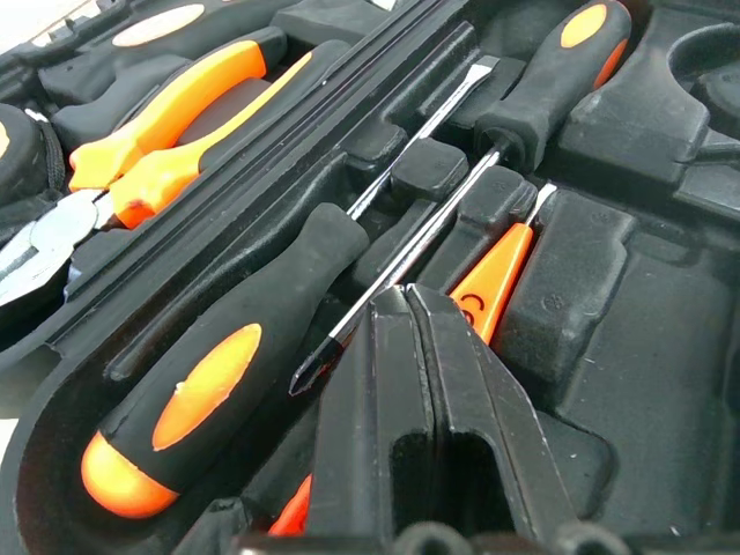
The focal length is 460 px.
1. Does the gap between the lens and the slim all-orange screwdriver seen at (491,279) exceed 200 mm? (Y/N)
N
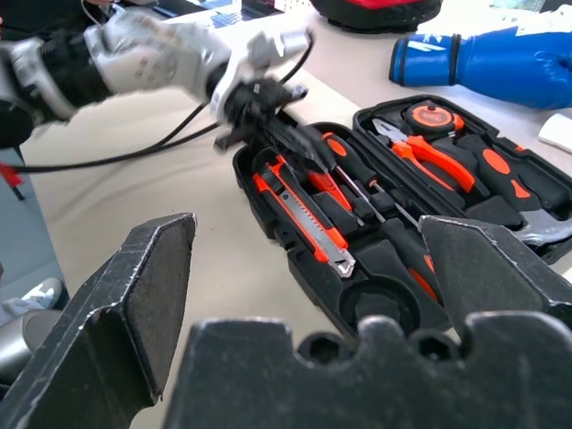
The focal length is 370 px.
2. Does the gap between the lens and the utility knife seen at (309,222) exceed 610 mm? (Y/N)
N
